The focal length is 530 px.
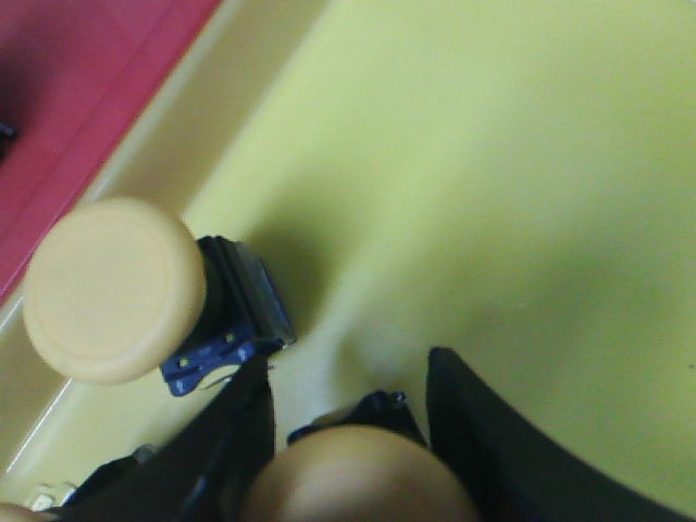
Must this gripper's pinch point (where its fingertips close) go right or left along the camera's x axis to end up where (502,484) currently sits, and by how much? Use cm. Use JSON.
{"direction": "right", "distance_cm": 1.7}

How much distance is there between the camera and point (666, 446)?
15.0cm

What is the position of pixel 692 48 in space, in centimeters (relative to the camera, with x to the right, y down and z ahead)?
(11.3, -6.5, 17.5)

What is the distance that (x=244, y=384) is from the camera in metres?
0.10

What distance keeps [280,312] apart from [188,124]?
0.07 metres

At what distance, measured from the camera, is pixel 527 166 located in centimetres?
17.6

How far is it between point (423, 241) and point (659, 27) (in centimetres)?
10.6

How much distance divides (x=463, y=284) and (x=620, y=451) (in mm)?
64

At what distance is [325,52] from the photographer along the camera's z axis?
19.8 cm

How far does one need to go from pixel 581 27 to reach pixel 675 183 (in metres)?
0.06

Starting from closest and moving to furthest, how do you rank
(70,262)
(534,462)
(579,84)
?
1. (534,462)
2. (70,262)
3. (579,84)

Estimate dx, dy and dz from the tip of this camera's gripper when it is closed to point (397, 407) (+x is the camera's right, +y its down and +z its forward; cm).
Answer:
(1.1, 0.9, 2.3)

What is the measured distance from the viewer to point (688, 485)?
14.7cm

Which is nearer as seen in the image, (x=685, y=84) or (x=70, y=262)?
(x=70, y=262)

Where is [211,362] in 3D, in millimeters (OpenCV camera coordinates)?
(-35, 30, 142)

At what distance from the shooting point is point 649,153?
0.557ft

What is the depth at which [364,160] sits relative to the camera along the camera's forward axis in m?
0.19

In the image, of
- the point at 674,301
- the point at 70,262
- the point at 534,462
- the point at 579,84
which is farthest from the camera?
the point at 579,84

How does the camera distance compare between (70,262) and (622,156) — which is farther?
(622,156)

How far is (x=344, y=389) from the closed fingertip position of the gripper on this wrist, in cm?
5.6

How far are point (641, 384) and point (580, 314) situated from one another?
0.03 m

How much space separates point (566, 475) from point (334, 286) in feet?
0.38

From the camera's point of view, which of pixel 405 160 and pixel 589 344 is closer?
pixel 589 344

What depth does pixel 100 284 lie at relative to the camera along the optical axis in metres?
0.11

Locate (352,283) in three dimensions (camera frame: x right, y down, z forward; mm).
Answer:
(3, 12, 178)

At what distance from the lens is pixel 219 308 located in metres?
0.14

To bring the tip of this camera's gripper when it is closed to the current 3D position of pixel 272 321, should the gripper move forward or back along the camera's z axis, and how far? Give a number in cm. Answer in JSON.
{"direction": "forward", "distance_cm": 4.4}
